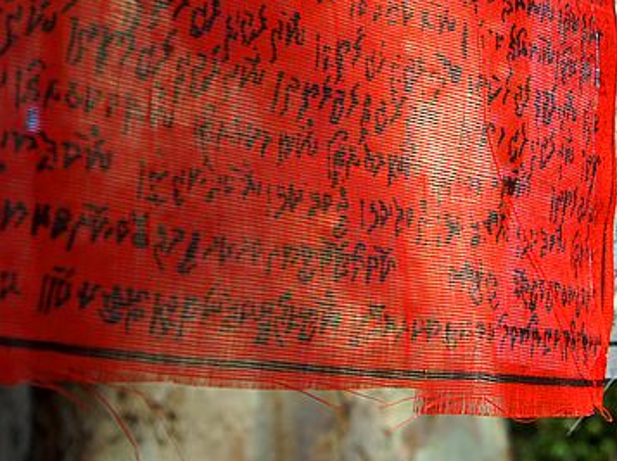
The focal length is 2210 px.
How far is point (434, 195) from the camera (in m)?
1.585
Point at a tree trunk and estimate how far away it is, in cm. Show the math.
Position in the image: (258, 442)
Edge pixels: (37, 435), (507, 453)
Size in pixels = √((507 − 37)² + (453 − 435)²) = 470 px
Real size ≈ 60.0 cm
Depth = focal length × real size ÷ size in pixels = 2210 × 60.0 ÷ 470 = 282.1 cm
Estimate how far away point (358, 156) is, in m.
1.539
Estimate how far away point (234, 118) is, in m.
1.478
